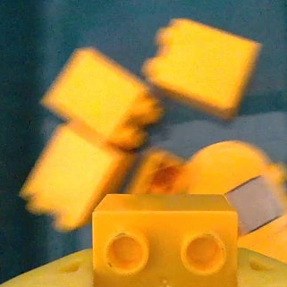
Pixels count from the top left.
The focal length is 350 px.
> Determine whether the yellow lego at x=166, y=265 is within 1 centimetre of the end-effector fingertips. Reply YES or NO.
NO.
